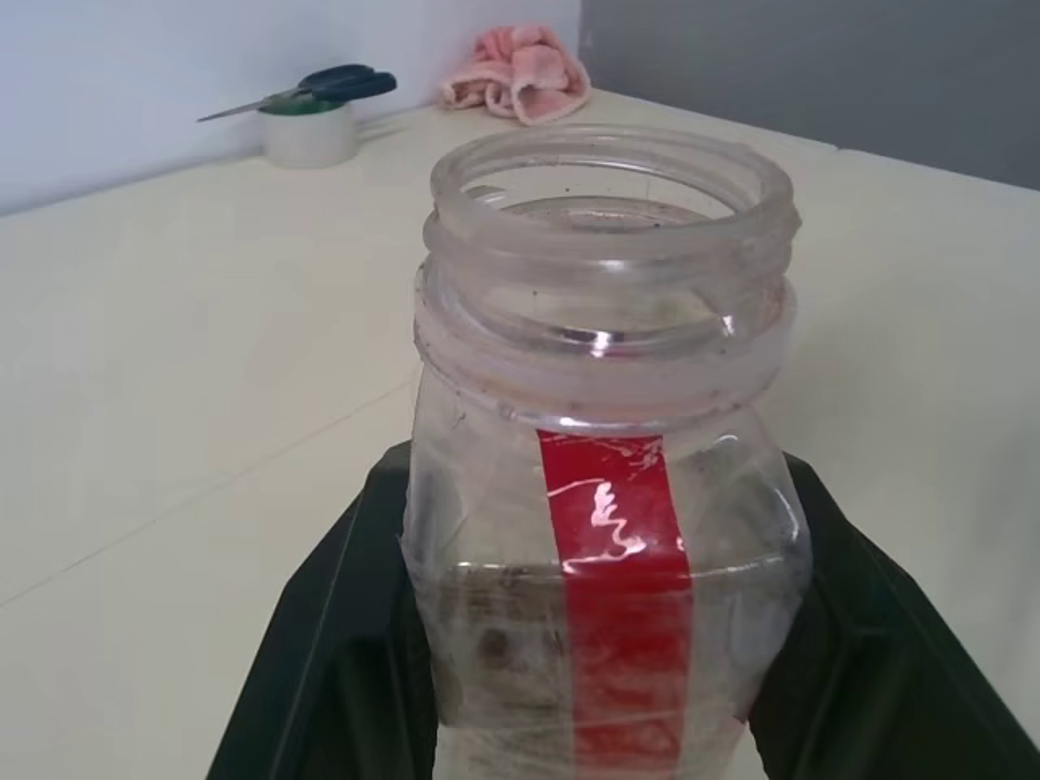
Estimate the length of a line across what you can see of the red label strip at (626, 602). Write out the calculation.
Physical size ≈ 1.1 cm
Edges: (568, 609), (693, 595)
Size in the image = √((693 - 568)² + (609 - 595)²) = 126 px
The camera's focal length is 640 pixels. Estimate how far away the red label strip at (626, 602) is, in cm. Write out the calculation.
Depth = focal length · physical size / size in the image = 640 · 1.1 / 126 = 5.6 cm
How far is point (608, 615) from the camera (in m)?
0.06
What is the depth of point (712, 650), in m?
0.06
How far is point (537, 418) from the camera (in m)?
0.07
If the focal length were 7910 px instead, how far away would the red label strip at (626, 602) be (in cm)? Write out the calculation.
Depth = focal length · physical size / size in the image = 7910 · 1.1 / 126 = 69.1 cm
